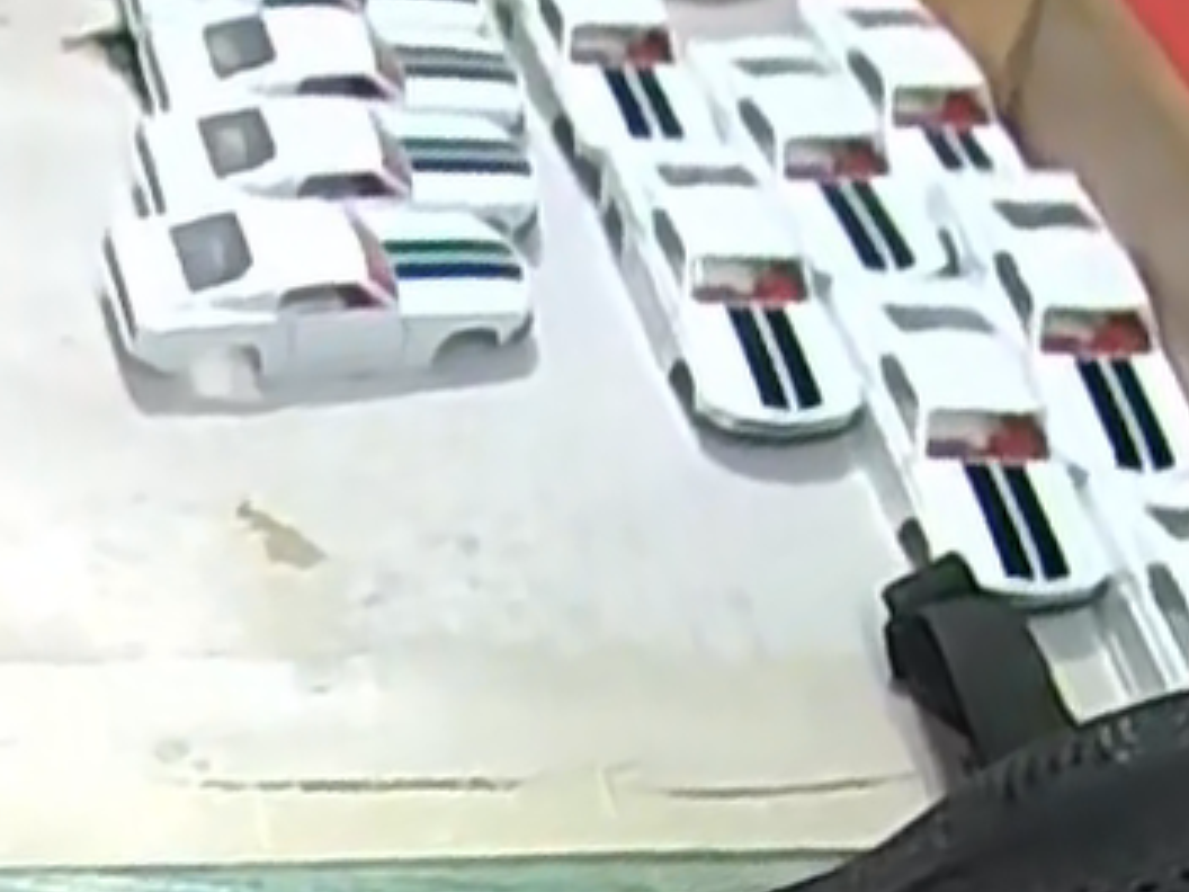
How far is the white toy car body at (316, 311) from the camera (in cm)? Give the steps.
Edge pixels: (108, 317), (527, 265)
Physical span ≈ 12.7 cm
Apparent span = √((527 - 108)² + (317 - 265)²) = 422 px
Focal length ≈ 2060 px
Depth = focal length · physical span / apparent span = 2060 · 12.7 / 422 = 62.0 cm
